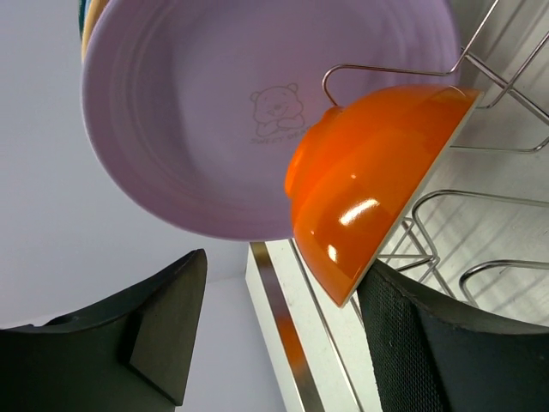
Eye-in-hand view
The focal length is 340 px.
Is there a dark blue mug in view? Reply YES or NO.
NO
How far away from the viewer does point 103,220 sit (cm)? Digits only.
68.1
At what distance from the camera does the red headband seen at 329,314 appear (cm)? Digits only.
Not in frame
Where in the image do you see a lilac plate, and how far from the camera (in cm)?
207,112, 18.2 centimetres
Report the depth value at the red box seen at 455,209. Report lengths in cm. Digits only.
No red box in this image
